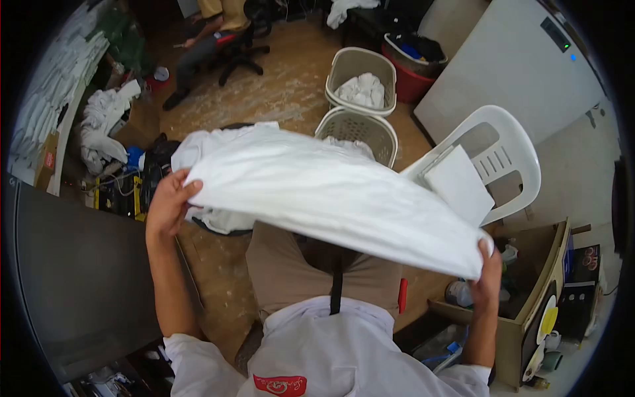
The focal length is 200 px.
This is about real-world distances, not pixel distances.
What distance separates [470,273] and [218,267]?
109.4cm

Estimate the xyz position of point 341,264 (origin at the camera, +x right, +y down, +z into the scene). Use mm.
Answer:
(112, 283, 958)

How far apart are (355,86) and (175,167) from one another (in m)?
0.92

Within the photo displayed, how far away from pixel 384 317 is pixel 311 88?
1358mm

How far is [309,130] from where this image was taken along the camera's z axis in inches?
44.87

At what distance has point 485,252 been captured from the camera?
26.0 cm

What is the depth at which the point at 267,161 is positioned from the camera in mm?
335

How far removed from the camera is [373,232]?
0.27 metres

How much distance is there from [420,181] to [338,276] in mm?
398

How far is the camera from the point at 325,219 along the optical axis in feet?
0.90

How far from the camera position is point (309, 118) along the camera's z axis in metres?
1.16

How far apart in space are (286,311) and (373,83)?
3.619 ft

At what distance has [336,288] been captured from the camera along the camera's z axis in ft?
1.60

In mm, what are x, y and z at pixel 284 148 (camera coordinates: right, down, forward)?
(-65, -115, 390)

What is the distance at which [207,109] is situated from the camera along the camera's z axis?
113.2 cm

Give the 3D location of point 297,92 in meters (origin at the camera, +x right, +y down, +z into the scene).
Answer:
(-0.139, -0.766, 1.211)

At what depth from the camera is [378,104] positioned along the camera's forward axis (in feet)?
2.92

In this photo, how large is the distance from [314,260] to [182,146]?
0.74 m
